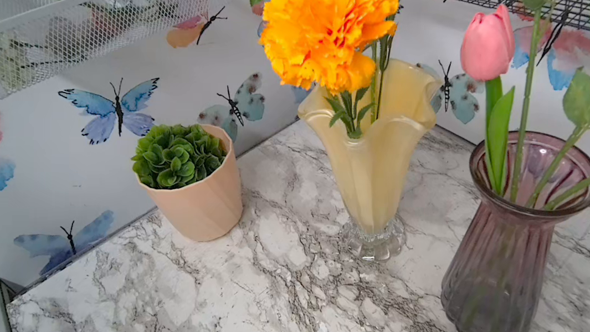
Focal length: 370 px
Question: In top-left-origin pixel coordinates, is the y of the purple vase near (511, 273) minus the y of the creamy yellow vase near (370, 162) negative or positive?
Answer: positive

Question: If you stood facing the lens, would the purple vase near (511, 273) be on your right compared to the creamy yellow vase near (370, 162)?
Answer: no

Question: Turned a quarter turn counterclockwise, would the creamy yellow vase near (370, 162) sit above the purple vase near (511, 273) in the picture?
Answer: no

